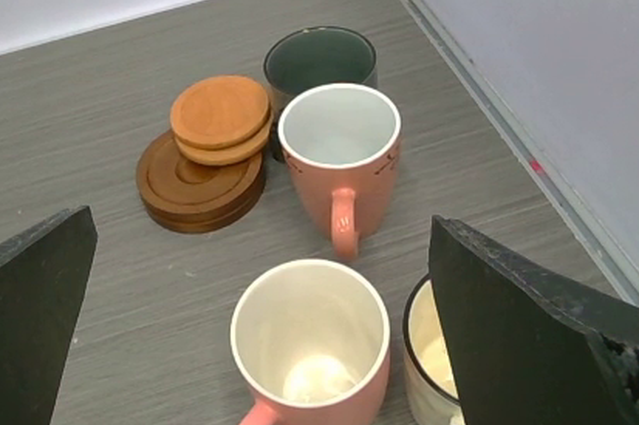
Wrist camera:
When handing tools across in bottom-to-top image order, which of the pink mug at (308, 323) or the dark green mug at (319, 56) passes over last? The dark green mug.
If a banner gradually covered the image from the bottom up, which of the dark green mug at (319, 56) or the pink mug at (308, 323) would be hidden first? The pink mug.
